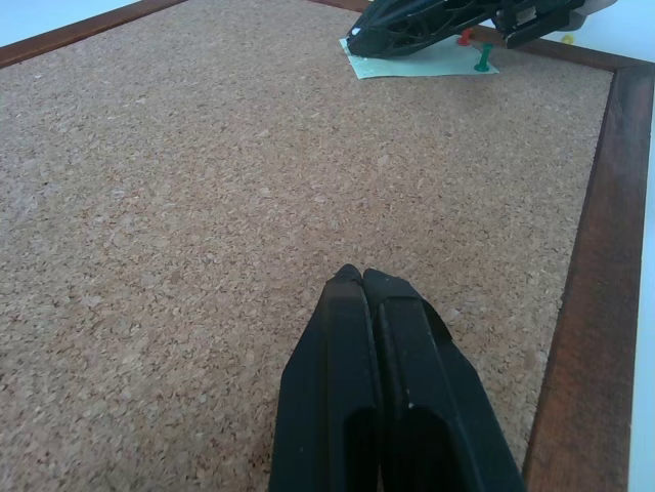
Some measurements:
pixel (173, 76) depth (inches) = 7.5
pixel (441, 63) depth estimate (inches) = 8.2
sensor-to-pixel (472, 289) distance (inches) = 4.4
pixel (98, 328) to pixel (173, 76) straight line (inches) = 5.4
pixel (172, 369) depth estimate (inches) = 3.7
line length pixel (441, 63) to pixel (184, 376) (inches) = 7.7
